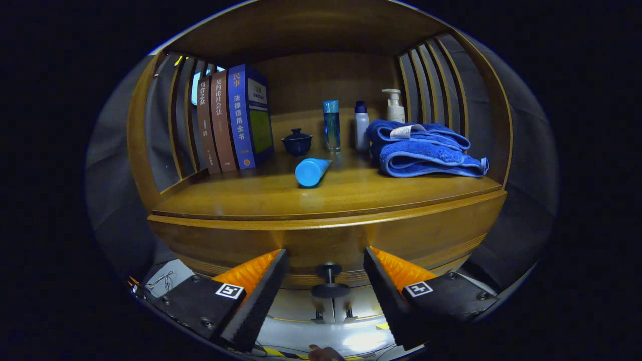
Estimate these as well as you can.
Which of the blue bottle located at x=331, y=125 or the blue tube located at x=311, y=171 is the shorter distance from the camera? blue tube
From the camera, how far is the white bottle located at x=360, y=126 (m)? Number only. 0.336
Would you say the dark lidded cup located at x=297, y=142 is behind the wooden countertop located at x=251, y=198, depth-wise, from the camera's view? yes
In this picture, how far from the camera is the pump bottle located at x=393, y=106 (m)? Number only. 0.325
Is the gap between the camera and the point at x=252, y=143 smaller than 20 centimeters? no
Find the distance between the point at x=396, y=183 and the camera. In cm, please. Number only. 18.1
